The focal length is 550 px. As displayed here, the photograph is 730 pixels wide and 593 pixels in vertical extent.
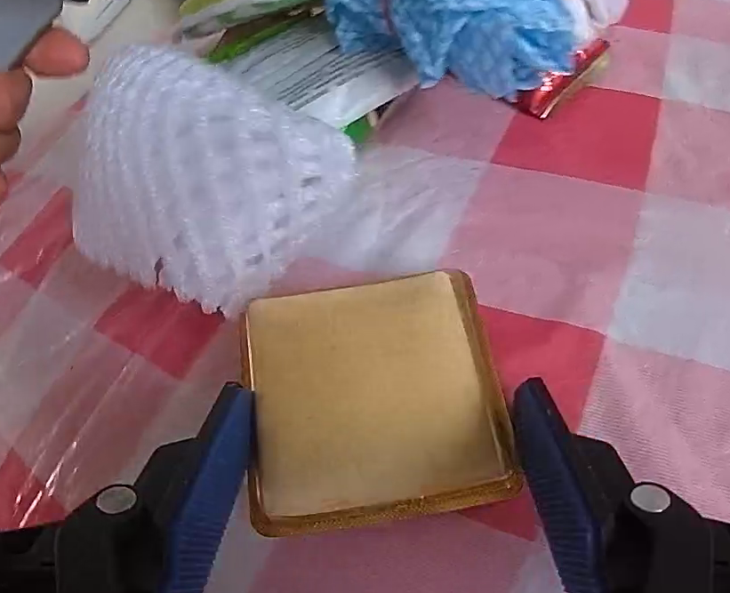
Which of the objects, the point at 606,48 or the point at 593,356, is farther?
the point at 606,48

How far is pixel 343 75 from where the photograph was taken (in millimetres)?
184

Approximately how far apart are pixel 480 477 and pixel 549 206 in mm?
95

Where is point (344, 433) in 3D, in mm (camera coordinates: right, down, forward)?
(-5, 30, 116)

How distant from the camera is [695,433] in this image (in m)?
0.112

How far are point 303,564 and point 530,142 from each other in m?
0.157

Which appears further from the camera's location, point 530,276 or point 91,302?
point 91,302

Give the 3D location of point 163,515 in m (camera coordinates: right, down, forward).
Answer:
(-0.032, 0.035, 0.076)

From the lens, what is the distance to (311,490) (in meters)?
0.111

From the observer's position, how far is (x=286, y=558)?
0.123 metres

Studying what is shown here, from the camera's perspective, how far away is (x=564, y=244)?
0.156 m

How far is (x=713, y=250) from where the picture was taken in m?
0.138

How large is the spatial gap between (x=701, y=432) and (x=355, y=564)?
8.9 cm

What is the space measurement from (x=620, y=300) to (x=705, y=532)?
0.085m

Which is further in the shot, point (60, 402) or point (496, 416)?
point (60, 402)

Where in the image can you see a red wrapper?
(562,79)

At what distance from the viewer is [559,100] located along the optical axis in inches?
7.56

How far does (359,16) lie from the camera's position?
0.180m
